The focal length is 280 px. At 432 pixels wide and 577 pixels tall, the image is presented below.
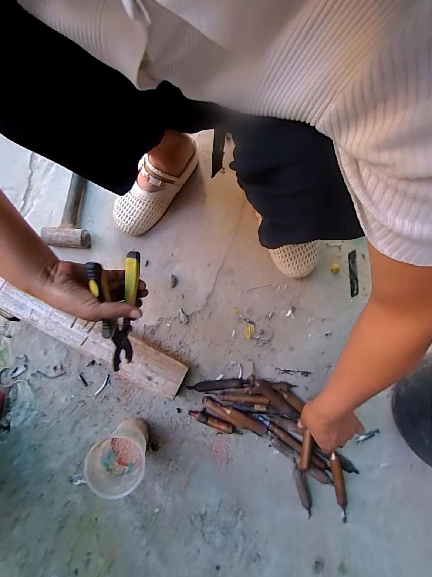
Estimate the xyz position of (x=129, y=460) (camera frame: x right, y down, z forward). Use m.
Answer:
(-0.153, 0.304, 0.493)

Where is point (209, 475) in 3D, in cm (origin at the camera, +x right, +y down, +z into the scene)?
(-1.3, 36.4, 54.3)

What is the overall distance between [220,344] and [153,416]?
0.197 m

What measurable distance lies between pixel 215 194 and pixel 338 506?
26.13 inches

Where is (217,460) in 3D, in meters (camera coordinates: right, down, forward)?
(0.003, 0.338, 0.548)

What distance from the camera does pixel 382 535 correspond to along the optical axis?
1.642 feet

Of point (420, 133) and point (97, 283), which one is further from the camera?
point (97, 283)

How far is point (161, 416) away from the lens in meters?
0.560

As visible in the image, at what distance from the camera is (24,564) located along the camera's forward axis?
19.77 inches

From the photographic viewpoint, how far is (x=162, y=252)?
609 mm

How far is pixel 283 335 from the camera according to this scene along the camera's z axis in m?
0.586

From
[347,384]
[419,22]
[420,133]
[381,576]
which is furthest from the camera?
[381,576]

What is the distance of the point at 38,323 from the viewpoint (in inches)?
21.35

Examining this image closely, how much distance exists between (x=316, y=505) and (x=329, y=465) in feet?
0.247

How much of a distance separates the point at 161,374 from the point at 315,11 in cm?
51.1

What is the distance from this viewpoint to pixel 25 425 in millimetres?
554

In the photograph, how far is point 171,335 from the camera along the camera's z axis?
1.926 ft

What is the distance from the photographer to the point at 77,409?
0.558 meters

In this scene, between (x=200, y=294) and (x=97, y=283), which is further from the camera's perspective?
(x=200, y=294)

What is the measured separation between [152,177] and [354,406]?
0.528 metres

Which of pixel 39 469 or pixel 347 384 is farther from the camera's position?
pixel 39 469

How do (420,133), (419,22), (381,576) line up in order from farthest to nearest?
(381,576) > (420,133) > (419,22)

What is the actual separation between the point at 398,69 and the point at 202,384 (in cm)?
54.1
